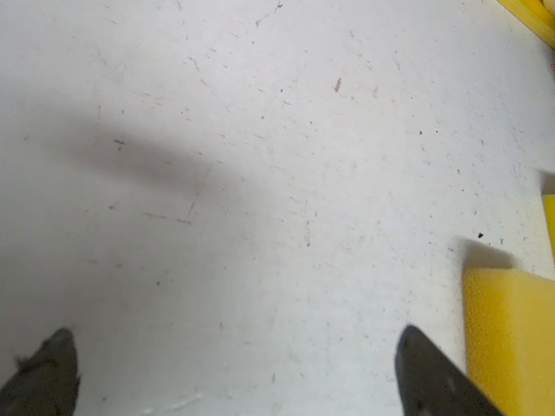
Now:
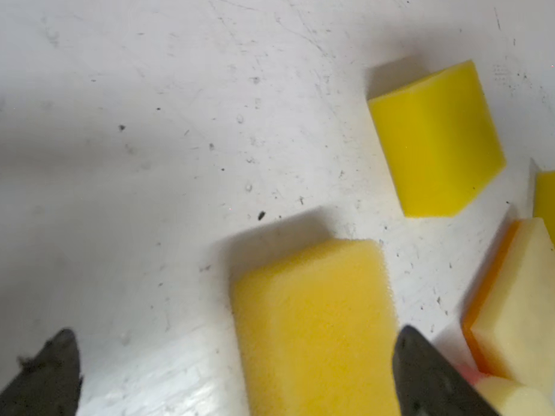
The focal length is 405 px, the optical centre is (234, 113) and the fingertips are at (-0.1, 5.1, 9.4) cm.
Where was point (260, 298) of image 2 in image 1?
[491, 280]
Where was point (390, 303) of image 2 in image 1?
out of view
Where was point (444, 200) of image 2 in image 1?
out of view
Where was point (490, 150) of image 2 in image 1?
out of view
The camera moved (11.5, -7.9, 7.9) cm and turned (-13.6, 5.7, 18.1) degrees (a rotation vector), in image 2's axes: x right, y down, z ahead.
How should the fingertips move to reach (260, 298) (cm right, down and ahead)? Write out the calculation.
Match in image 1: (491, 280)
Lens distortion: small
Corrected for the turn = (491, 280) rotated by (13.6, -5.7, -18.1) degrees = (449, 99)
Parallax in y = 99 - 298 = -199 px
Pixels from centre = 99 - 113 = -14 px
Depth = (focal length × move down - pixels from centre × move ahead) / parallax = (405 × (-7.9) - (-14) × 7.9) / (-199) = (-3199.5 - (-110.6)) / (-199) = -3088.9 / (-199) = 15.5 cm
Right of the camera ≈ 1.0 cm
Down from the camera ≈ 6.6 cm
Offset = (right, down, depth) - fingertips = (1.0, 6.6, 15.5) - (-0.1, 5.1, 9.4) = (1.1, 1.5, 6.1) cm
Between the fingers? no
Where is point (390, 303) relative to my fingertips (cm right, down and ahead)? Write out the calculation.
Match in image 1: out of view, so can't triangulate
Depth ≈ 17.9 cm
Right of the camera ≈ 6.9 cm
Down from the camera ≈ 7.8 cm
Offset = (right, down, depth) - fingertips = (6.9, 7.8, 17.9) - (-0.1, 5.1, 9.4) = (7.0, 2.7, 8.5) cm
Between the fingers? no
